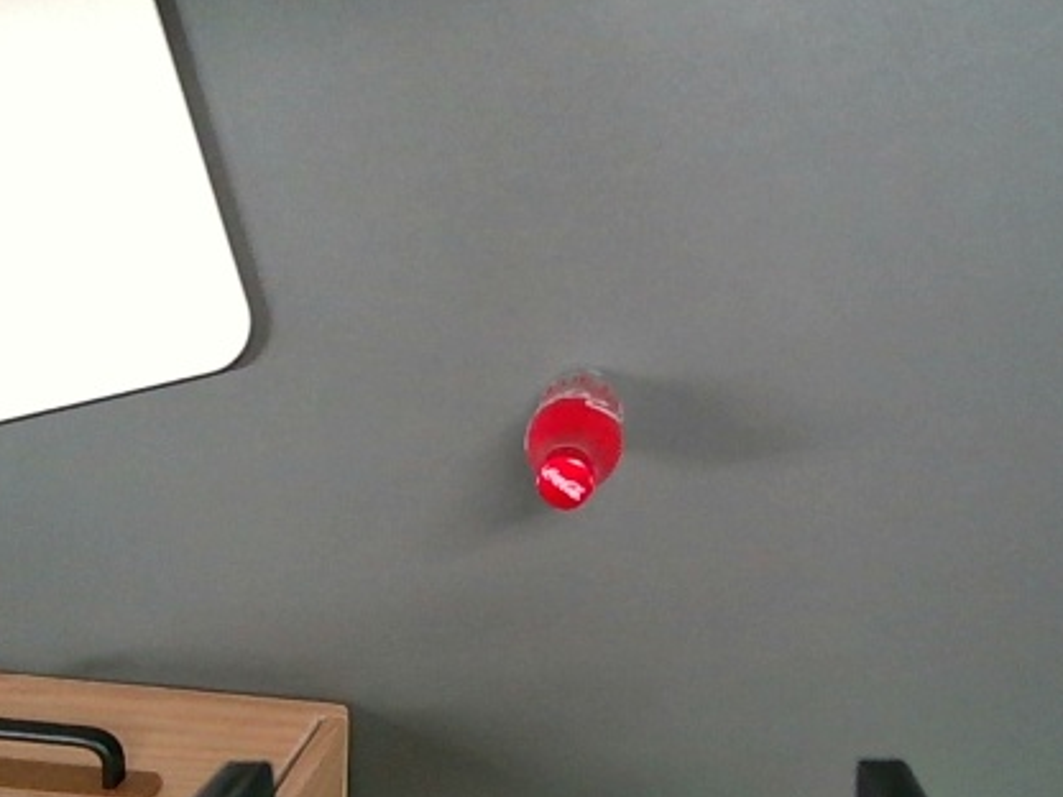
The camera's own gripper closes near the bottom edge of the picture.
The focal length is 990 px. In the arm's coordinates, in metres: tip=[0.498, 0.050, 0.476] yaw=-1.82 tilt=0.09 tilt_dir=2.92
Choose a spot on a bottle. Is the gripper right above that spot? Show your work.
Bottle: pixel (573, 432)
Spot straight below the gripper: (602, 362)
Offset right in the image: about -0.013 m
Offset up in the image: about -0.018 m
Image right, in the arm's axes = (cos(yaw), sin(yaw)) = (cos(-1.82), sin(-1.82)) = (-0.247, -0.969)
Image up, in the arm's axes = (-sin(yaw), cos(yaw)) = (0.969, -0.247)
Move = offset right * image right + offset up * image up = -0.013 * (-0.247, -0.969) + (-0.018) * (0.969, -0.247) = (-0.014, 0.017) m
Goal = tip + move = (0.498, 0.050) + (-0.014, 0.017) = (0.484, 0.067) m
Distance to move = sqrt((-0.014)^2 + 0.017^2) = 0.022 m
Lined up (within 0.02 m)? 0.022 >= 0.02, so no
